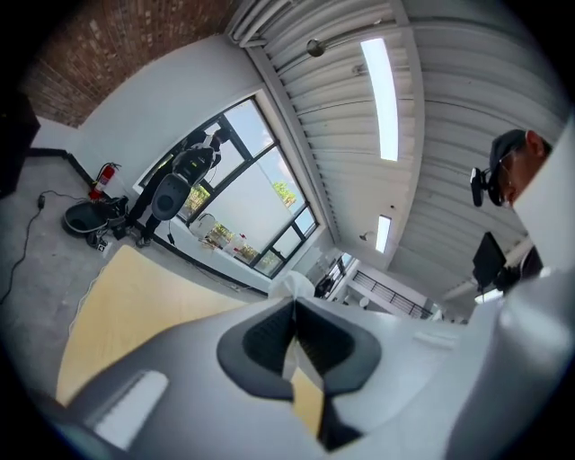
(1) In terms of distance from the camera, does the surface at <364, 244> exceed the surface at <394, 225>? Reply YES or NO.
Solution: YES
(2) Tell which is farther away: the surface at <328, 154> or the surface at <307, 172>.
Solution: surface at <307, 172>
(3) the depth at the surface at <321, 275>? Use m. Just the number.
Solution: 3.84
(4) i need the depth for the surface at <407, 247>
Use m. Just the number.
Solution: 2.36
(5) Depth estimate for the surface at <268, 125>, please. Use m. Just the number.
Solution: 2.04
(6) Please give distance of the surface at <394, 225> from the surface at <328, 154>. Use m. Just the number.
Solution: 1.83
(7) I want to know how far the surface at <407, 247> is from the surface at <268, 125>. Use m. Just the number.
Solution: 3.68
